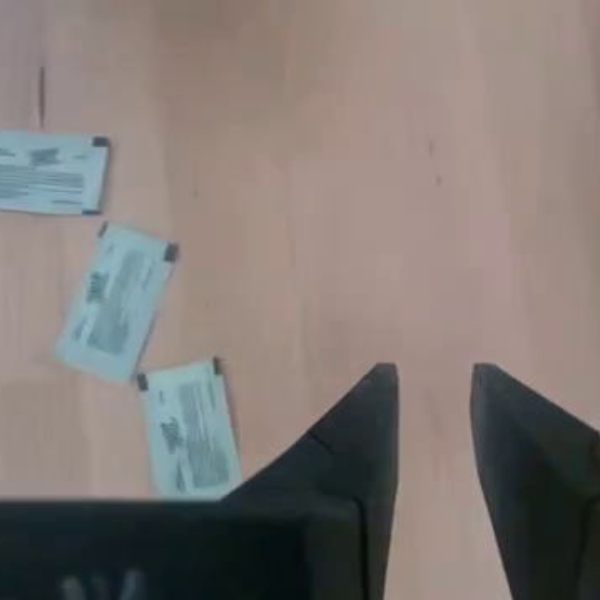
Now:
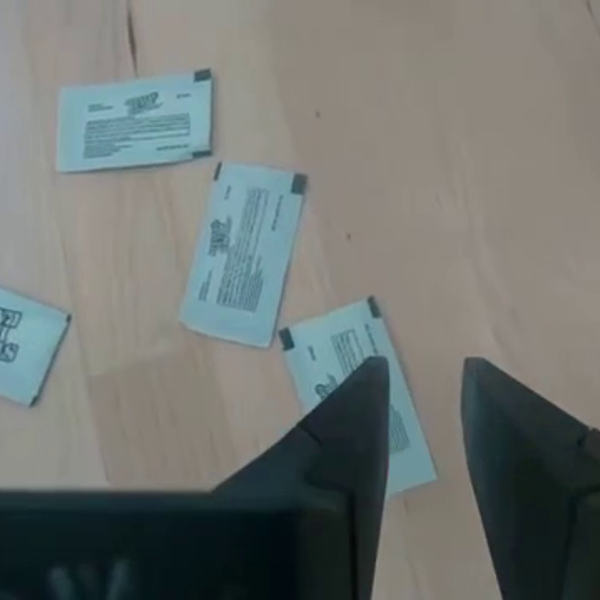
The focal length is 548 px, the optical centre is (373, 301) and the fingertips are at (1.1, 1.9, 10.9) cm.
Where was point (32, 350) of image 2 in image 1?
out of view
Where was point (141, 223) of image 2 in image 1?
[30, 264]
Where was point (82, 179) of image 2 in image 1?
out of view
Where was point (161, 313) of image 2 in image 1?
[39, 345]
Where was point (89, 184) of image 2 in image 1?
out of view
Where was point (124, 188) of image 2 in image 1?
[19, 230]
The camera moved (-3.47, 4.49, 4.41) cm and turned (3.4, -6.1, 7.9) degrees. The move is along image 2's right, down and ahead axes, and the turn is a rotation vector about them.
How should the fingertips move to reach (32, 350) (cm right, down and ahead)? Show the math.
Match in image 1: out of view, so can't triangulate
Depth ≈ 19.4 cm
Right of the camera = (x - centre x) × depth / focal length = (32 - 373) × 19.4 / 548 = -12.1 cm
Down from the camera = (y - centre y) × depth / focal length = (350 - 301) × 19.4 / 548 = 1.7 cm
Offset = (right, down, depth) - fingertips = (-12.1, 1.7, 19.4) - (1.1, 1.9, 10.9) = (-13.2, -0.2, 8.5) cm
Would closing now pinch that exact spot? no
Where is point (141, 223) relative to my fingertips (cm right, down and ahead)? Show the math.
Match in image 1: (30, 264)
Lens distortion: small
With the camera's turn undone = (30, 264) rotated by (-3.4, 6.1, -7.9) degrees = (107, 339)
Parallax in y = 339 - 223 = 116 px
Pixels from centre = 339 - 301 = 38 px
Depth = (focal length × move down - pixels from centre × move ahead) / parallax = (548 × 4.49 - 38 × 4.41) / 116 = (2460.52 - 167.58) / 116 = 2292.94 / 116 = 19.8 cm
Right of the camera = (x - centre x) × depth / focal length = (141 - 373) × 19.8 / 548 = -8.4 cm
Down from the camera = (y - centre y) × depth / focal length = (223 - 301) × 19.8 / 548 = -2.8 cm
Offset = (right, down, depth) - fingertips = (-8.4, -2.8, 19.8) - (1.1, 1.9, 10.9) = (-9.5, -4.7, 8.9) cm
Would closing now pinch that exact spot? no
